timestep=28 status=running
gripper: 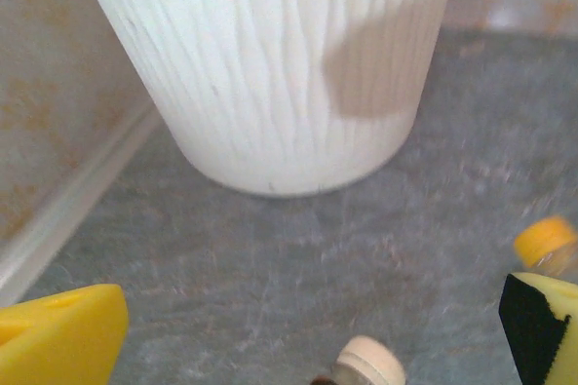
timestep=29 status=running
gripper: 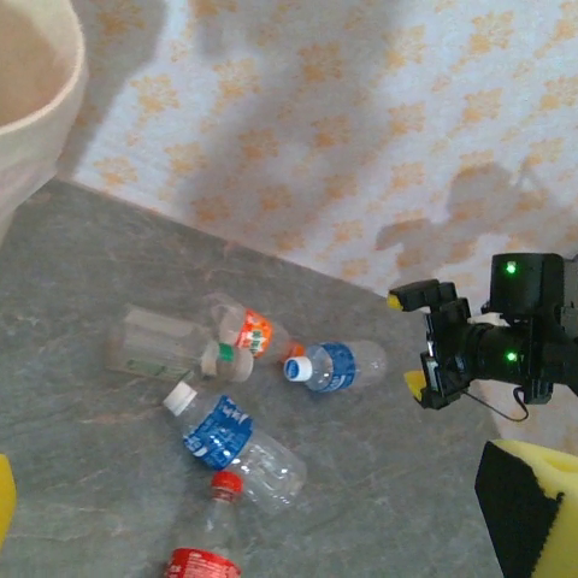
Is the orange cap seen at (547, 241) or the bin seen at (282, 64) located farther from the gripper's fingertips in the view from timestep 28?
The orange cap.
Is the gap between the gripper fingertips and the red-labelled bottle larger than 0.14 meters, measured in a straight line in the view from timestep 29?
Yes.
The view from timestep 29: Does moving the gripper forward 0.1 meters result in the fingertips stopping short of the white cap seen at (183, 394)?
Yes.
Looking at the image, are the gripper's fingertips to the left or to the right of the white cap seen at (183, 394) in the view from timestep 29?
Right.
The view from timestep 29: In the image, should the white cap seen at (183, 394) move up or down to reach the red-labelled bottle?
Down.
